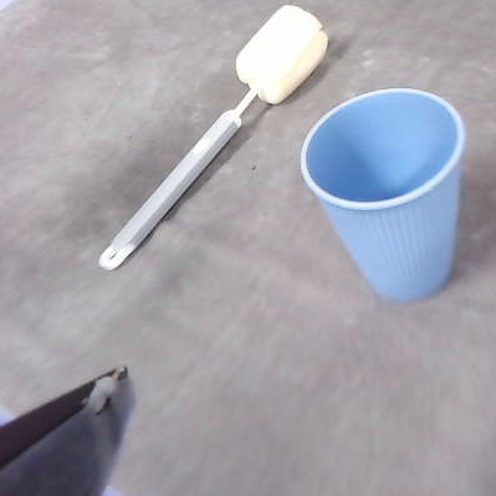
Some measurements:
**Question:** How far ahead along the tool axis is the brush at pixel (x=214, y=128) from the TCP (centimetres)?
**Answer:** 36.6 centimetres forward.

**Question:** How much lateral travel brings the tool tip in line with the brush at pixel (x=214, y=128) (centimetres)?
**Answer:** 9.6 centimetres left, more or less.

